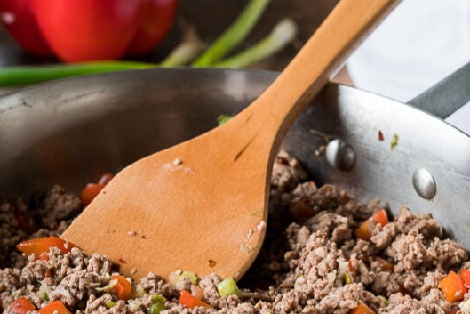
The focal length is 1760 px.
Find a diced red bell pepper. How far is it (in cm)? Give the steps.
Position in the image: (43, 245)
Endpoints: (17, 247), (70, 244)
Apparent span = √((70 - 17)² + (247 - 244)²) = 53 px
Actual span ≈ 2.1 cm
Distance from the camera = focal length · actual span / apparent span = 1760 · 2.1 / 53 = 69.7 cm
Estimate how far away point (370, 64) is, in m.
0.844
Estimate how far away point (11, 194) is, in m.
0.744
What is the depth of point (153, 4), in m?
0.892
